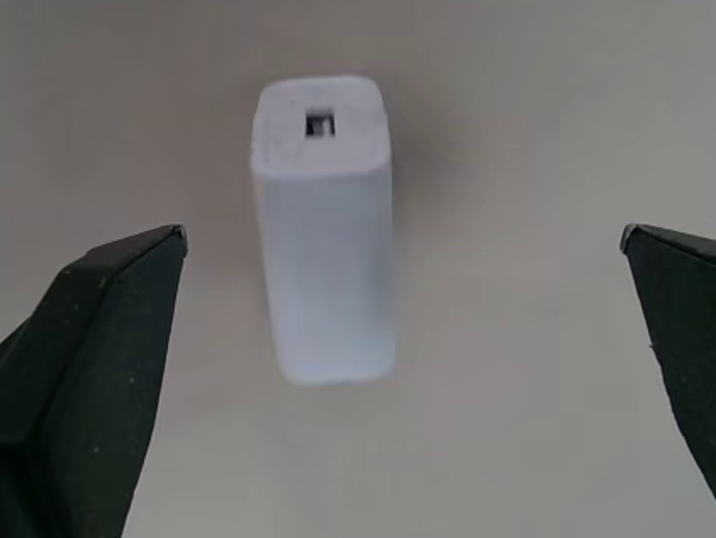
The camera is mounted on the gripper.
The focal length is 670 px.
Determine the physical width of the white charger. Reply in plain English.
The white charger is approximately 0.9 inches in width.

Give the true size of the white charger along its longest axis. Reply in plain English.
The longest visible dimension of the white charger is 2.3 inches.

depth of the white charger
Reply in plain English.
In camera coordinates, the white charger has a depth of 4.4 inches.

